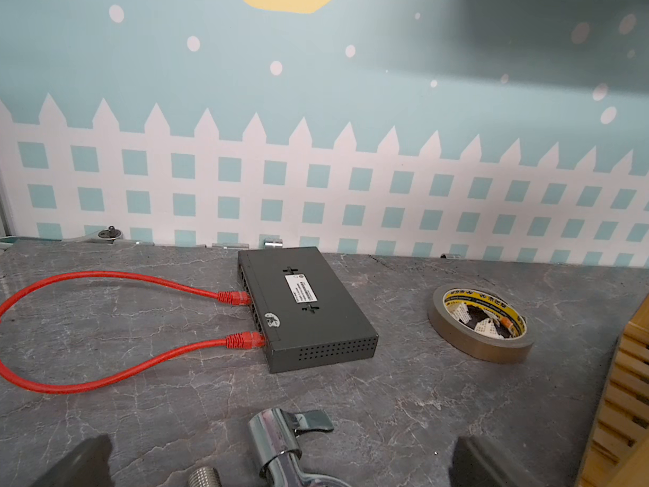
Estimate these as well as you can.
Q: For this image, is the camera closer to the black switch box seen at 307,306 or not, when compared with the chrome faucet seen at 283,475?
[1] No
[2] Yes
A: 1
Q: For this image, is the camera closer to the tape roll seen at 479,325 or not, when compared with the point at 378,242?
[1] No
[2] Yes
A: 2
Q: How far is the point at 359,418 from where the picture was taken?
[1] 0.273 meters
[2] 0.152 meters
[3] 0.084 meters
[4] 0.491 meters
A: 1
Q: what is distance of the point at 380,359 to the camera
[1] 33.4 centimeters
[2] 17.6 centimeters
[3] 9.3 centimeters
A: 1
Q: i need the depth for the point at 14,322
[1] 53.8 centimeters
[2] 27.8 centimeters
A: 2
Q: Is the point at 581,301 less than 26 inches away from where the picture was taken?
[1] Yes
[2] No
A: 1
